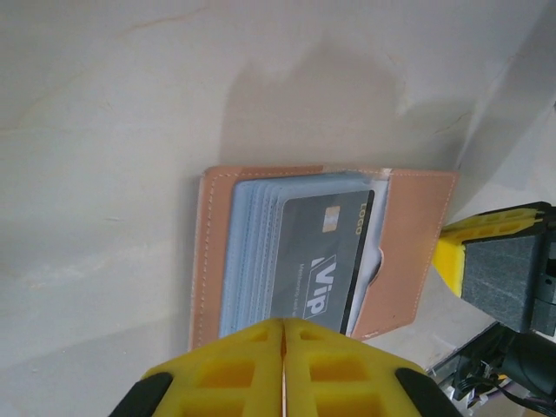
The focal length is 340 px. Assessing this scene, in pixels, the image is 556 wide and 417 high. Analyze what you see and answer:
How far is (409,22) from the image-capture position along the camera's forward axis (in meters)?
0.157

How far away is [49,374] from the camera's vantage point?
0.372ft

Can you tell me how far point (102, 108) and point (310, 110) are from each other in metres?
0.078

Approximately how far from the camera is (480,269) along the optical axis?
18.8 centimetres

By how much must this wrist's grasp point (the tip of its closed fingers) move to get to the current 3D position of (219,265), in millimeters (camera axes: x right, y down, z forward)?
(-24, -13, 38)

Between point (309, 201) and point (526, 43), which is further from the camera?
point (526, 43)

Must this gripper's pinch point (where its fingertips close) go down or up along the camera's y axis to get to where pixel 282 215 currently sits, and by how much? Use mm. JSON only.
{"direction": "up", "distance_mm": 32}

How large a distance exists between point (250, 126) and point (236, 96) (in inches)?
0.47

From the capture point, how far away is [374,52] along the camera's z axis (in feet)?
0.495

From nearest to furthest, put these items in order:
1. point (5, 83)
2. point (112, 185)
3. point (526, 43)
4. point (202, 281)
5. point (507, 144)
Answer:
point (5, 83)
point (112, 185)
point (202, 281)
point (526, 43)
point (507, 144)

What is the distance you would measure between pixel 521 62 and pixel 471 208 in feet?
0.343

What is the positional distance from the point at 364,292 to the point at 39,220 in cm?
15.2

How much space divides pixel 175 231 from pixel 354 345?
0.249ft

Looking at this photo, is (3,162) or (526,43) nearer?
(3,162)

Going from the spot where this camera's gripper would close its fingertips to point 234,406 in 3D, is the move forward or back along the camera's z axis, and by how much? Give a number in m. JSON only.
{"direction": "back", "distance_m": 0.035}

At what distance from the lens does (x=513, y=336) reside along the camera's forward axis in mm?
387

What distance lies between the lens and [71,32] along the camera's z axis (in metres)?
0.088

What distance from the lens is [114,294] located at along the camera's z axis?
0.385 ft

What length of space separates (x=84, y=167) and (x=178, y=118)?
0.032 metres

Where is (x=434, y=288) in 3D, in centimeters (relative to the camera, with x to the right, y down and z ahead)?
(12.2, 6.3, 26.4)

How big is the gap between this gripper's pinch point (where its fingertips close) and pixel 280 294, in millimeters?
50

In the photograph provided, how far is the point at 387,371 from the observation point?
0.063 meters

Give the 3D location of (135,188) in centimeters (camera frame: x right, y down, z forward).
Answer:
(-4.6, -0.6, 11.0)

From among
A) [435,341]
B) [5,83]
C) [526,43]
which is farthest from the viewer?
[435,341]

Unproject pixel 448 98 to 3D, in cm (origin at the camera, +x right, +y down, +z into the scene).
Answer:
(9.8, -6.3, 19.4)

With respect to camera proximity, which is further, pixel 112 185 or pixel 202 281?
pixel 202 281

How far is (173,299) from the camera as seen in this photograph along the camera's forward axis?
0.131 m
